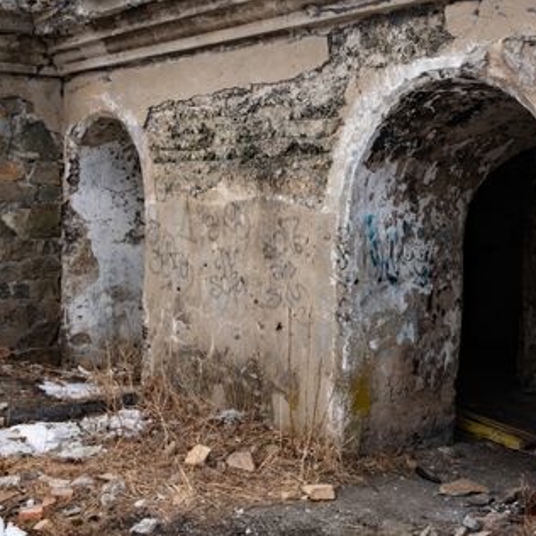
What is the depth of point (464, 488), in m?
4.445
